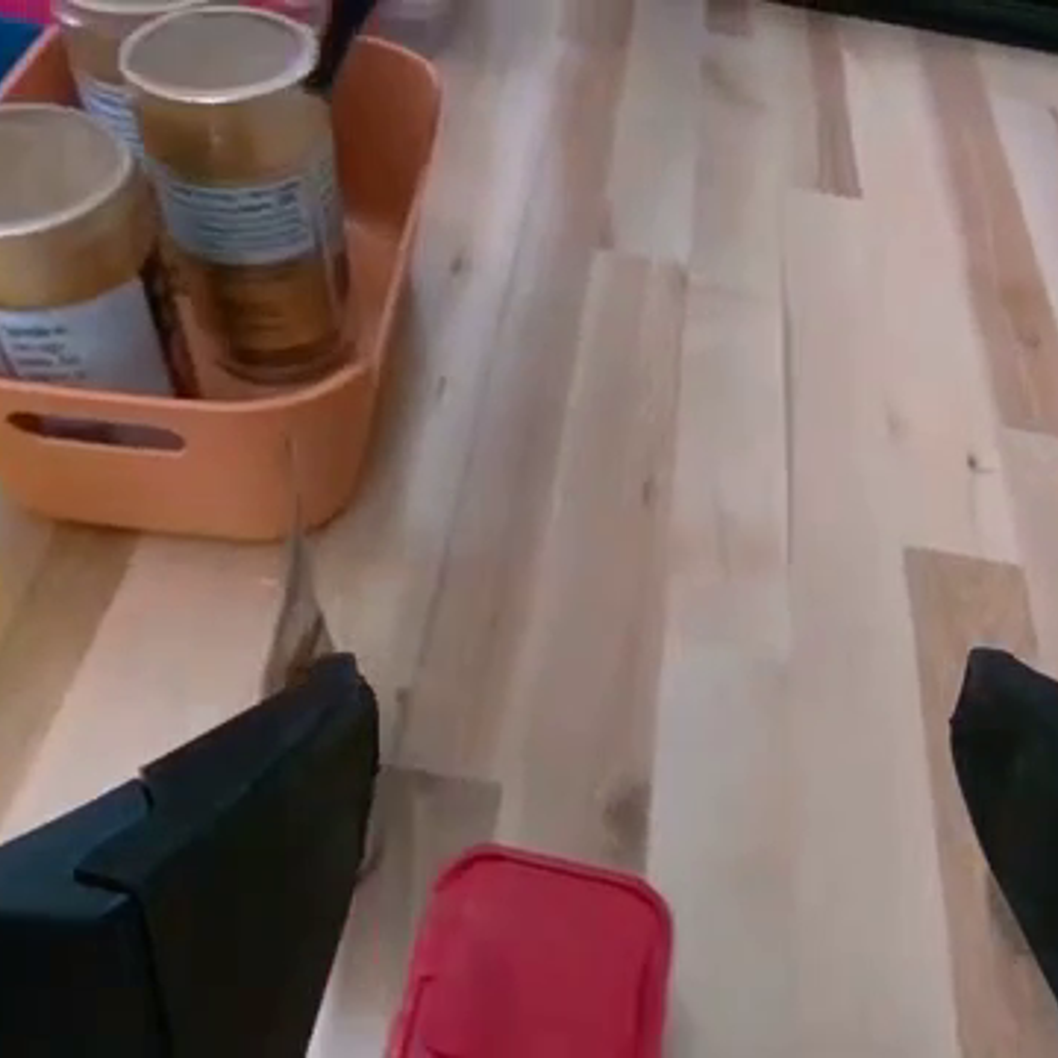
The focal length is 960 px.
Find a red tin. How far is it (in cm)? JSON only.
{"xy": [533, 956], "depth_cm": 17.7}
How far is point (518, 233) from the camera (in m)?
0.443
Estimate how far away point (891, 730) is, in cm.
30.9
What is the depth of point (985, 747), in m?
0.097
